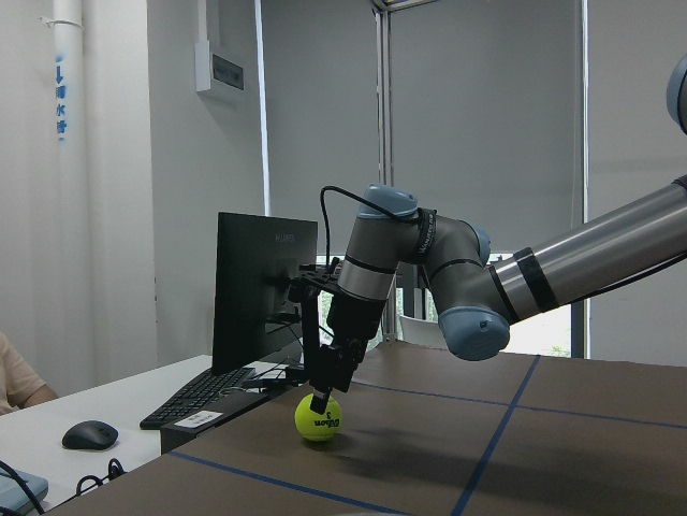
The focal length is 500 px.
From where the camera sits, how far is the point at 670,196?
516mm

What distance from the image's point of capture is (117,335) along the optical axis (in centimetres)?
232.0

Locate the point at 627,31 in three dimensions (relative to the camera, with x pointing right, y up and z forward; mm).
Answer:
(1212, 975, 2117)

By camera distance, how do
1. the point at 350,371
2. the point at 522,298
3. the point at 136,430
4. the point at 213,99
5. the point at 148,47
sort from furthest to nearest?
the point at 213,99 → the point at 148,47 → the point at 136,430 → the point at 350,371 → the point at 522,298

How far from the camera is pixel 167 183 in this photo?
2.292 meters

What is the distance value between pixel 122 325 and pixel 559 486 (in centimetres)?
214.5

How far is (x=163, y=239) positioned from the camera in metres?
2.264

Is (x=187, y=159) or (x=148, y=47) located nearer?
(x=148, y=47)

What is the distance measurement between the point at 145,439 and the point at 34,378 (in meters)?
0.714

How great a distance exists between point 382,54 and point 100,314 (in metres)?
1.803

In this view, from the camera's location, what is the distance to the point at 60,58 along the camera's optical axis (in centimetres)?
223.3

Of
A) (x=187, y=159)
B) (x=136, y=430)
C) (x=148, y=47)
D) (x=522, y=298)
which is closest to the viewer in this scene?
(x=522, y=298)

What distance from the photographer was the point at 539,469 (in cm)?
62.3

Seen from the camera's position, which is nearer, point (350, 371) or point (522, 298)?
point (522, 298)

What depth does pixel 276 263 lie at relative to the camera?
3.807ft

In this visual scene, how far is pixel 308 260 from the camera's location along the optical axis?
1.344 meters

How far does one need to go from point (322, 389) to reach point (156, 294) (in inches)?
69.05

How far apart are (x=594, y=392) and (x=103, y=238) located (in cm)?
214.9

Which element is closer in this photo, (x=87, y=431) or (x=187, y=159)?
(x=87, y=431)

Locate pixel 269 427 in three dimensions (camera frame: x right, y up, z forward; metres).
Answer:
(-0.115, -0.261, 0.780)

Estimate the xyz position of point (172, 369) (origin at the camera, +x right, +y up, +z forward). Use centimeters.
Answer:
(-51.8, -33.0, 150.8)

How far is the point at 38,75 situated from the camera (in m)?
2.324

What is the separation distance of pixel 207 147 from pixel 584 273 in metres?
2.286
